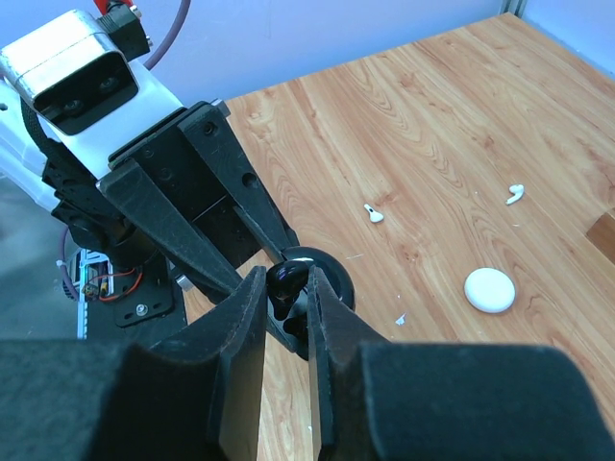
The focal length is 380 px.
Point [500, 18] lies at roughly 72 centimeters from the camera.
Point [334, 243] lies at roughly 47 centimeters from the camera.
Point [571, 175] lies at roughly 48 centimeters from the camera.
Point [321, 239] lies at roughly 48 centimeters from the camera.
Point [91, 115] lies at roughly 18 centimeters from the camera.
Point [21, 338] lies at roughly 44 centimeters from the camera.
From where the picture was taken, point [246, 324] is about 9 centimeters away.
